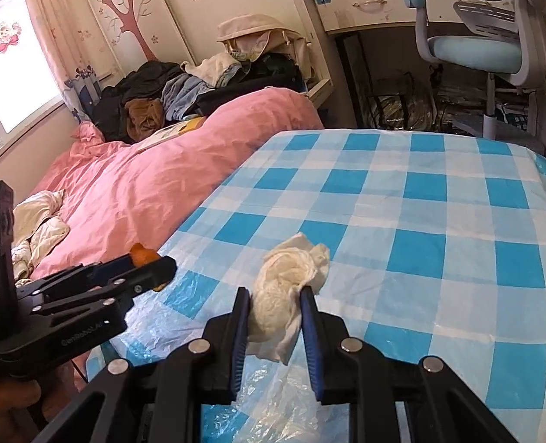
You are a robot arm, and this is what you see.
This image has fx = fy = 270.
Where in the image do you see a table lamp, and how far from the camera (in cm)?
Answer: Table lamp not visible.
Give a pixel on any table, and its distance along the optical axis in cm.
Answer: column 425, row 217, 25.8 centimeters
